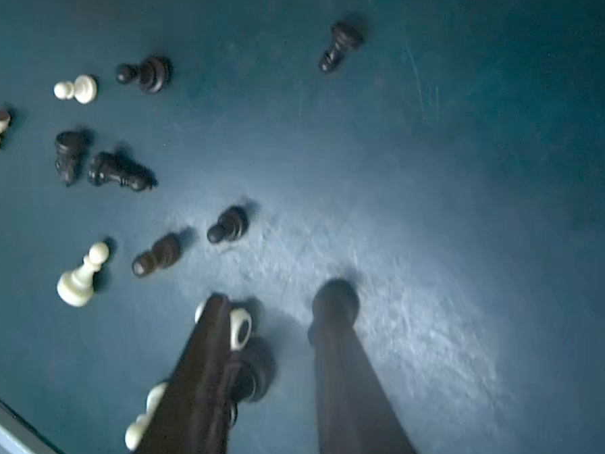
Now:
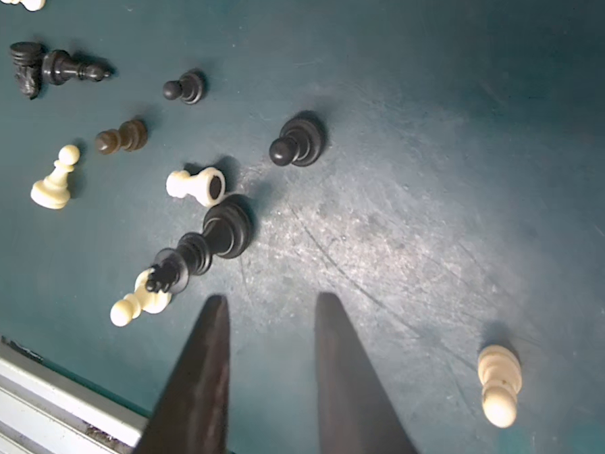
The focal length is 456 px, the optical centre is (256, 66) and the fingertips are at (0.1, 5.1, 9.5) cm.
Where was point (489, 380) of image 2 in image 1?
out of view
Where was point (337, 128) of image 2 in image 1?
[369, 302]
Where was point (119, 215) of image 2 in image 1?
[139, 322]
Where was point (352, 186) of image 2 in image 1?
[376, 362]
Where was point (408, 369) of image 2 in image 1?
out of view
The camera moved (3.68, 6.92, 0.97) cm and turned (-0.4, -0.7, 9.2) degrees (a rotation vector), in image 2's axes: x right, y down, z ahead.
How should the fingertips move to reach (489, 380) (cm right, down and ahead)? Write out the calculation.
Match in image 1: out of view, so can't triangulate
Depth ≈ 17.2 cm
Right of the camera ≈ 8.8 cm
Down from the camera ≈ 11.1 cm
Offset = (right, down, depth) − fingertips = (8.8, 11.1, 17.2) − (0.1, 5.1, 9.5) = (8.7, 6.0, 7.7) cm
If I closed now, would that point be between the fingertips? no
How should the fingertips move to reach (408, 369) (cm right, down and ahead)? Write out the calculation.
Match in image 1: out of view, so can't triangulate
Depth ≈ 20.0 cm
Right of the camera ≈ 6.6 cm
Down from the camera ≈ 12.5 cm
Offset = (right, down, depth) − fingertips = (6.6, 12.5, 20.0) − (0.1, 5.1, 9.5) = (6.5, 7.4, 10.5) cm
If I closed now, would that point be between the fingertips? no
